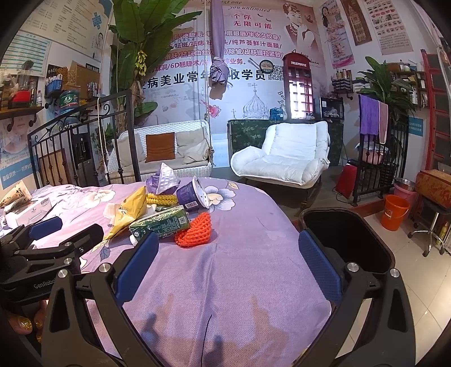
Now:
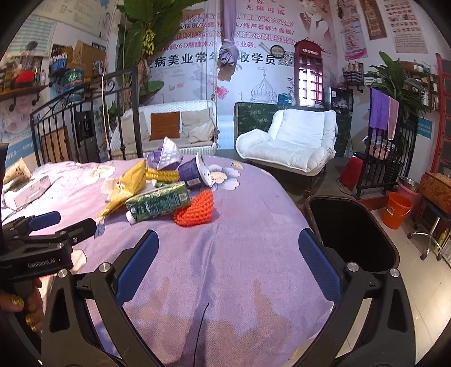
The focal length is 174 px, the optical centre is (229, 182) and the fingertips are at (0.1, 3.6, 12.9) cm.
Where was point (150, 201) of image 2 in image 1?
[152, 225]
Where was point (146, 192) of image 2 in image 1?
[147, 217]
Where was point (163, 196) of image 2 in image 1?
[163, 220]
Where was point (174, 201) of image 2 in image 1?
[174, 224]
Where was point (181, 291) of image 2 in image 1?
[186, 306]
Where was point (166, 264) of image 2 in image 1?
[170, 282]
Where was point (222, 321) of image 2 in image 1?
[225, 329]
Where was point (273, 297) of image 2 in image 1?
[270, 307]
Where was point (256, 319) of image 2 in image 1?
[255, 326]
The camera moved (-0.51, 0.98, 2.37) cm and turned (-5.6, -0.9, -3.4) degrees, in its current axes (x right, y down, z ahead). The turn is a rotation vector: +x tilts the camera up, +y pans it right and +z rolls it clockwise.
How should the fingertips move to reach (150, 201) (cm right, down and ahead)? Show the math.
Match in image 1: (152, 225)
Lens distortion: small
Without the rotation = (152, 225) rotated by (5.6, 0.9, 3.4) degrees = (155, 203)
Disparity in x = 155 - 150 = 5 px, too small to triangulate
Depth by eye ≈ 29.5 cm
Right of the camera ≈ -14.4 cm
Down from the camera ≈ 3.4 cm
From the fingertips = (right, down, depth) - fingertips = (-14.4, 3.4, 29.5) - (0.1, 3.6, 12.9) = (-14.5, -0.2, 16.6) cm
Between the fingers? no
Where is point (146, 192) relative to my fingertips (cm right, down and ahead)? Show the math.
Match in image 1: (147, 217)
Lens distortion: small
Without the rotation = (147, 217) rotated by (5.6, 0.9, 3.4) degrees = (150, 195)
Disparity in x = 150 - 146 = 4 px, too small to triangulate
Depth by eye ≈ 31.2 cm
Right of the camera ≈ -16.2 cm
Down from the camera ≈ 2.0 cm
From the fingertips = (right, down, depth) - fingertips = (-16.2, 2.0, 31.2) - (0.1, 3.6, 12.9) = (-16.3, -1.6, 18.3) cm
Between the fingers? no
